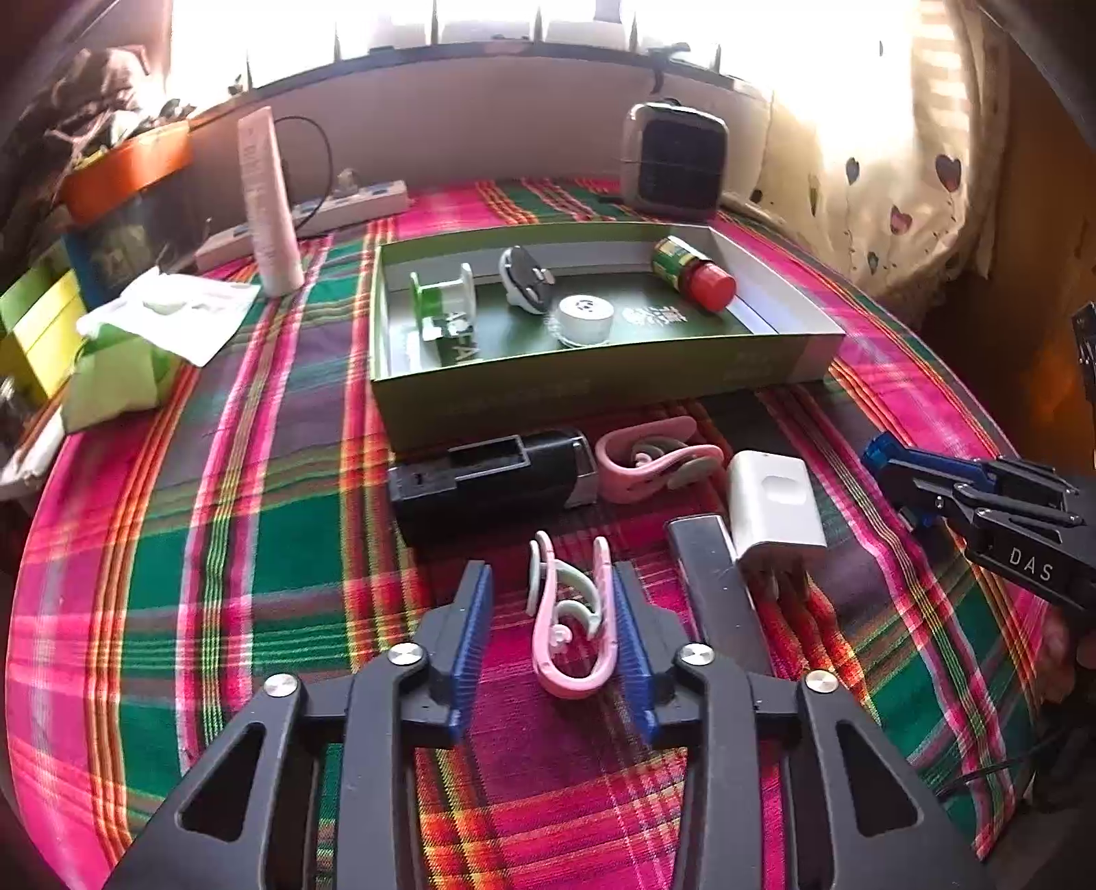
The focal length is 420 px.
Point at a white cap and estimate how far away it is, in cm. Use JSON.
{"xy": [583, 320], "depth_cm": 19.2}
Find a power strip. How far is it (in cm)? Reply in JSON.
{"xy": [385, 199], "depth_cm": 35.8}
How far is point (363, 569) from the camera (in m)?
0.13
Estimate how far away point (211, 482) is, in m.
0.14
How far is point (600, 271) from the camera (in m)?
0.27
